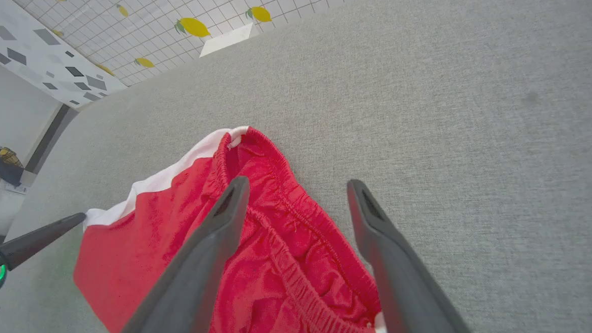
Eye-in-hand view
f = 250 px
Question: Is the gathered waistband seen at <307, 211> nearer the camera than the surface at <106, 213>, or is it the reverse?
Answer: The gathered waistband seen at <307, 211>.

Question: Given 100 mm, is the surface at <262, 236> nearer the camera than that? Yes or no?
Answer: No.

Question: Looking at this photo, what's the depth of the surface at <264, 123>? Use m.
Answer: 0.258 m.

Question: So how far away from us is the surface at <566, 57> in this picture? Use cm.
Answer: 17.4 cm.

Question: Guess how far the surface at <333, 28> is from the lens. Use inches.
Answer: 11.7 in.

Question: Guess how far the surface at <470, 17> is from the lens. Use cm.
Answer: 22.2 cm.

